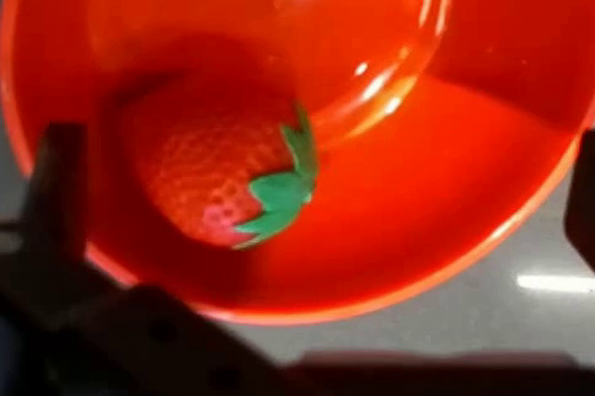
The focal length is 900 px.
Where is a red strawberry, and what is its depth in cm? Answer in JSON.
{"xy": [219, 155], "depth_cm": 20.3}
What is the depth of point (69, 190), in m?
0.13
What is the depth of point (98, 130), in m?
0.23
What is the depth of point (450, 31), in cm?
23.6
